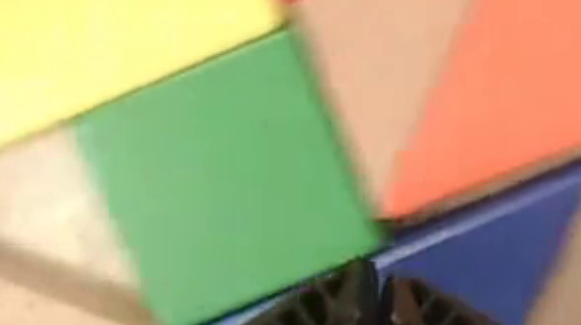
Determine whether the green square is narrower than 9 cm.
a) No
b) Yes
b)
